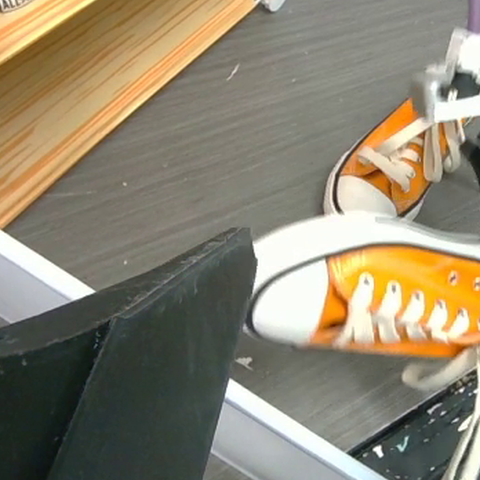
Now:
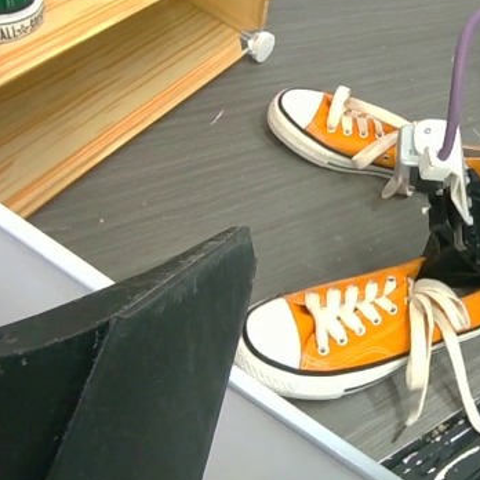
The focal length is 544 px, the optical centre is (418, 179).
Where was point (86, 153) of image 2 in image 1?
[104, 116]
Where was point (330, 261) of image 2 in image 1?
hidden
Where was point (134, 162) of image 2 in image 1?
[153, 122]
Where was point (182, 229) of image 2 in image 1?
[204, 190]
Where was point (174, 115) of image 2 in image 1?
[189, 72]
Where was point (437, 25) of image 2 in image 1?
out of view
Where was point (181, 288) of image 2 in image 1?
on the gripper
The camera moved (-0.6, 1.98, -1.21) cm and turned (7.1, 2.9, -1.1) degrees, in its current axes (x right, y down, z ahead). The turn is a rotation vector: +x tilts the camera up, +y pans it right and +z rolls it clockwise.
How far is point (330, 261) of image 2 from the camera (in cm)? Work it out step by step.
In image 1: hidden, so can't triangulate
Estimated depth ≈ 51.7 cm
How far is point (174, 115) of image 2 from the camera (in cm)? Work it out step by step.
In image 1: (189, 72)
Lens distortion: small
Corrected for the turn = (189, 72) rotated by (-7.1, -2.9, 1.1) degrees = (162, 134)
Disparity in y = 134 - 115 = 19 px
Pixels from centre = 134 - 179 = -45 px
Depth = (focal length · move down - pixels from centre · move ahead) / disparity = (544 · 1.98 - (-45) · (-1.21)) / 19 = (1077.12 - 54.45) / 19 = 1022.67 / 19 = 53.8 cm
